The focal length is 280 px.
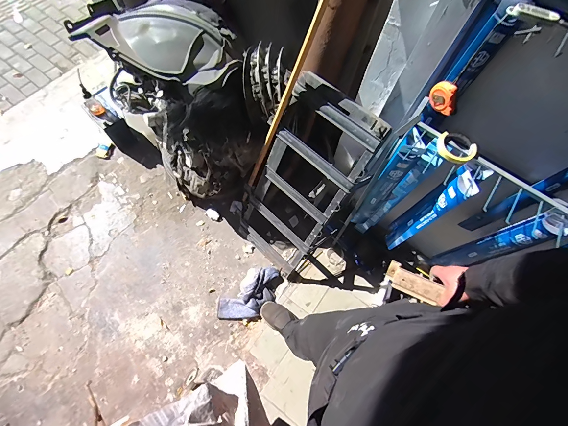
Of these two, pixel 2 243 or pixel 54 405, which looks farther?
pixel 2 243

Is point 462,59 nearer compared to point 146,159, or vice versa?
point 462,59

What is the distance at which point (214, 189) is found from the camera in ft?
4.378

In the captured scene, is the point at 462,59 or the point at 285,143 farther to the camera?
the point at 285,143

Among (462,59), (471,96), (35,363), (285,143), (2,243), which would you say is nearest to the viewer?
(462,59)

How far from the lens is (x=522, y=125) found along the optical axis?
767 mm

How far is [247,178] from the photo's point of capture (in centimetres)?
141.4

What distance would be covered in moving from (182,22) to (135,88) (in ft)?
1.783

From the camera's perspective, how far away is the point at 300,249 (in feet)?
4.218

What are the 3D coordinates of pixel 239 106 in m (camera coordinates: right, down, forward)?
(-0.179, -0.426, 1.137)

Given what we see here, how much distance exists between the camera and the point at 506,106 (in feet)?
2.392

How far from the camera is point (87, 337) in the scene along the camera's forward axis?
1292mm

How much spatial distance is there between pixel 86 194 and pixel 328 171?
4.351ft

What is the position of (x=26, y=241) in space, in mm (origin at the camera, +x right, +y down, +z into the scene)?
(-1298, 142, 1433)

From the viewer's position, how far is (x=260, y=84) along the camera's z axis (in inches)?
43.16

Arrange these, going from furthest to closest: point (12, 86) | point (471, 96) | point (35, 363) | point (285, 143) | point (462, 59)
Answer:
point (12, 86) → point (35, 363) → point (285, 143) → point (471, 96) → point (462, 59)

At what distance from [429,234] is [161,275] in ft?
4.299

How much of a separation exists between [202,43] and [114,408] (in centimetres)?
150.8

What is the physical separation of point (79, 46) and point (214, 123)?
168.6 centimetres

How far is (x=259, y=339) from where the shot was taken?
4.317 ft

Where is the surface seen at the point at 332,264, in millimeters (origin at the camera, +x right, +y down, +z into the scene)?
(253, 268, 1479)

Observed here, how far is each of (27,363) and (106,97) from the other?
1.372m

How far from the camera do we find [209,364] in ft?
4.160
